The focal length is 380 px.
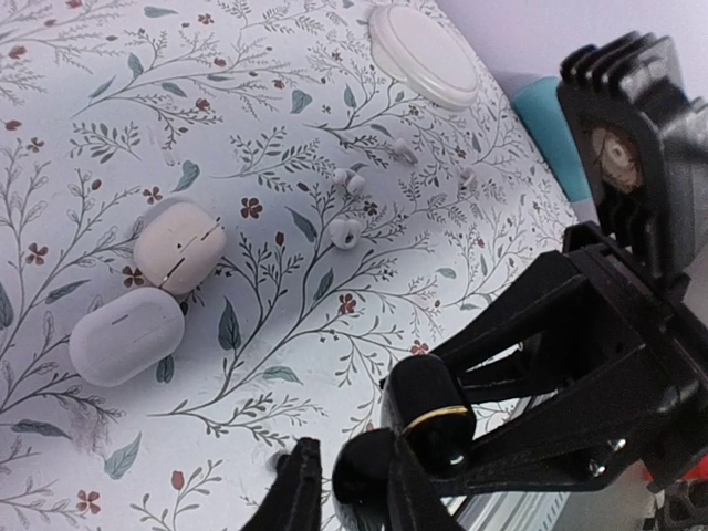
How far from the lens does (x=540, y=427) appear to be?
87 millimetres

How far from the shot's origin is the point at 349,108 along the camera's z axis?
341 mm

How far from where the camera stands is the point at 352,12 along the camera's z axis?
41.1cm

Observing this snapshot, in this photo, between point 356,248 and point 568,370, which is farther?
point 356,248

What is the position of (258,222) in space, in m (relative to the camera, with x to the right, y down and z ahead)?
(-0.063, -0.026, 0.252)

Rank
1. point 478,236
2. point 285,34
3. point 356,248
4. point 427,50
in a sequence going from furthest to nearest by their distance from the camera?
point 427,50
point 478,236
point 285,34
point 356,248

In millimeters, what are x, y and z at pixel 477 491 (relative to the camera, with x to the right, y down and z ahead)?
(41, 75, 103)

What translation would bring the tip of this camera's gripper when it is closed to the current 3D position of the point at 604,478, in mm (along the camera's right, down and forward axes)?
(88, 24, 2)

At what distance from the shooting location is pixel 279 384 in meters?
0.224

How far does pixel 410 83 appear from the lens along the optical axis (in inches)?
16.06

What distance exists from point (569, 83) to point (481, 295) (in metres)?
0.309

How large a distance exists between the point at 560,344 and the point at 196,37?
345 millimetres

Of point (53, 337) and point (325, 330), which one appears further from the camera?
point (325, 330)

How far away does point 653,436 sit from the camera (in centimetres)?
7.6

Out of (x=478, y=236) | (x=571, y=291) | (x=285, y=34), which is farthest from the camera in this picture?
(x=478, y=236)

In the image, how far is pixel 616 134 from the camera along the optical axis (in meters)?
0.062

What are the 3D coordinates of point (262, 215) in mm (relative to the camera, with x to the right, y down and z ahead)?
(-61, -32, 256)

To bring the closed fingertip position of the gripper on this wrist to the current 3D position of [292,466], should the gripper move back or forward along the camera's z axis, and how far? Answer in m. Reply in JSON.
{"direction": "back", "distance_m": 0.017}

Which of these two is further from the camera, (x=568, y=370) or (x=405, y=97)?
(x=405, y=97)

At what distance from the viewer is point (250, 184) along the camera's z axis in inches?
10.14

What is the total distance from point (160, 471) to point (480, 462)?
171 mm

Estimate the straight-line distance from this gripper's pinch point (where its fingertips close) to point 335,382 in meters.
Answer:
0.155

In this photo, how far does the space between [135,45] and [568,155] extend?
615 millimetres

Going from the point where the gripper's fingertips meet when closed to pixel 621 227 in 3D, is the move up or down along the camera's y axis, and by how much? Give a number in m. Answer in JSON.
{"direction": "up", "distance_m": 0.060}

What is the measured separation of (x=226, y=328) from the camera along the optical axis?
0.713 ft

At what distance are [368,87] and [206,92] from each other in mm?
178

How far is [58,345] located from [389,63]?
416 millimetres
